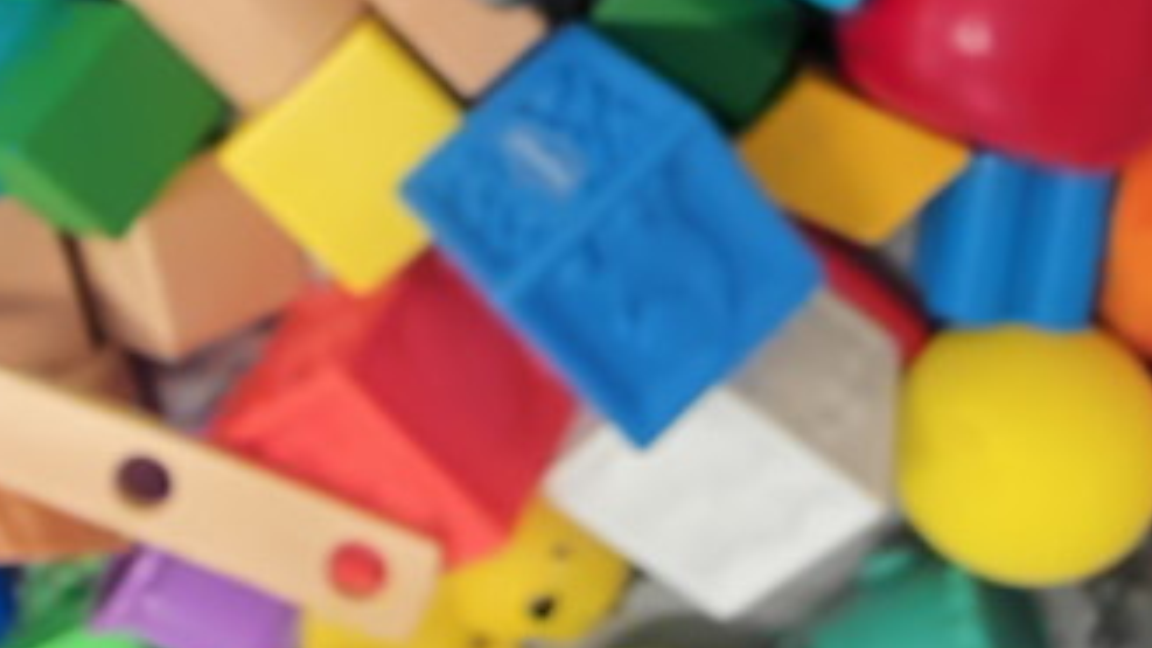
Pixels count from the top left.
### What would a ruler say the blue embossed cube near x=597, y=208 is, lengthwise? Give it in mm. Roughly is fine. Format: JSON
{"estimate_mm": 76}

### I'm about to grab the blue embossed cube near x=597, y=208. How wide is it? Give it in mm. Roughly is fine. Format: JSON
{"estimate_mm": 54}

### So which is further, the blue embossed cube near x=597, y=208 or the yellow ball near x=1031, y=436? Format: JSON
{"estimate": "yellow ball"}

